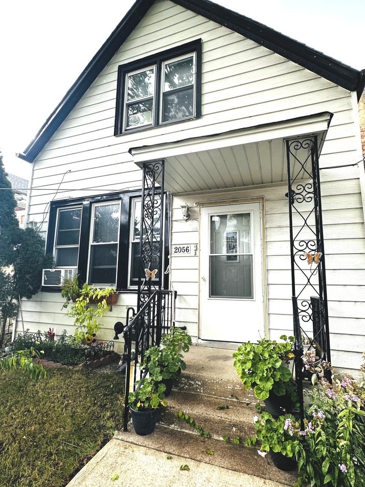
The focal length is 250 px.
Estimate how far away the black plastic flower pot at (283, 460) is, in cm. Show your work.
Opposite edges: (269, 453), (296, 466)
Physical span ≈ 20.9 cm
Span in pixels = √((296 − 269)² + (466 − 453)²) = 30 px
Depth = focal length × physical span ÷ span in pixels = 250 × 20.9 ÷ 30 = 174.2 cm
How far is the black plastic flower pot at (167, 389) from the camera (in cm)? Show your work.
Opposite edges: (169, 378), (165, 397)
Physical span ≈ 18.8 cm
Span in pixels = √((169 − 165)² + (397 − 378)²) = 19 px
Depth = focal length × physical span ÷ span in pixels = 250 × 18.8 ÷ 19 = 247.4 cm
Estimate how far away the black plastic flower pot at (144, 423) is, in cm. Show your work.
Opposite edges: (130, 414), (158, 414)
Physical span ≈ 23.9 cm
Span in pixels = 158 − 130 = 28 px
Depth = focal length × physical span ÷ span in pixels = 250 × 23.9 ÷ 28 = 213.4 cm
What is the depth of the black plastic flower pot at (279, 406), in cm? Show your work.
Opposite edges: (264, 405), (293, 405)
Physical span ≈ 23.6 cm
Span in pixels = 293 − 264 = 29 px
Depth = focal length × physical span ÷ span in pixels = 250 × 23.6 ÷ 29 = 203.4 cm
